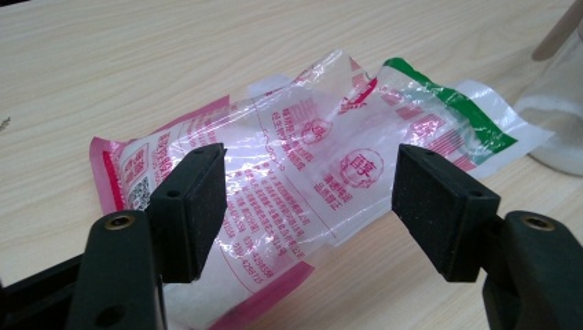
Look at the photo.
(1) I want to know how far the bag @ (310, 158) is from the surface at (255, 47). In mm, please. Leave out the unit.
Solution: 191
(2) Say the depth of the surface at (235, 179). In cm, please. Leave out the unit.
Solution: 15.3
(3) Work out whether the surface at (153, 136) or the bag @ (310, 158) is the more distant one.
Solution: surface at (153, 136)
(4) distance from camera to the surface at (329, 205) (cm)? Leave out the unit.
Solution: 13.4
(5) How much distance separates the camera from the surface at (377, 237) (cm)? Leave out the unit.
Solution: 18.3
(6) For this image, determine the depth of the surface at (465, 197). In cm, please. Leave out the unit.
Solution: 7.2
